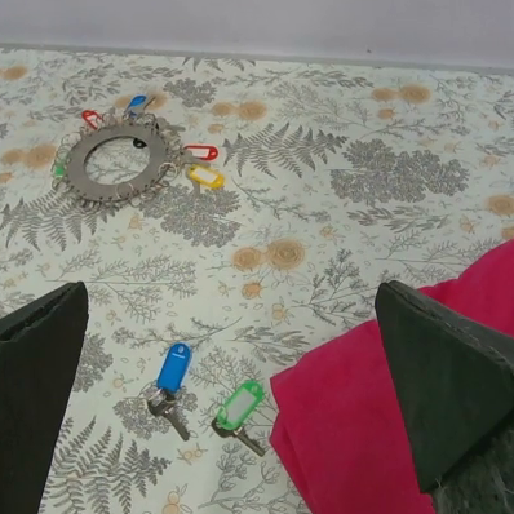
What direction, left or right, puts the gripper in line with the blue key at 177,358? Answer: I'm going with left.
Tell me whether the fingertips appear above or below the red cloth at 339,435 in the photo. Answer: In the photo, the fingertips are above the red cloth at 339,435.
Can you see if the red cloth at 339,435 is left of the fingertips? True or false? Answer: False.
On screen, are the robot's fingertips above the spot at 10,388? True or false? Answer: True.
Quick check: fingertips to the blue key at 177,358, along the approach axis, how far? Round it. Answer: The blue key at 177,358: 13 centimetres.
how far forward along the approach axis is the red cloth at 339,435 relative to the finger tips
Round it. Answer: Around 5 centimetres forward.
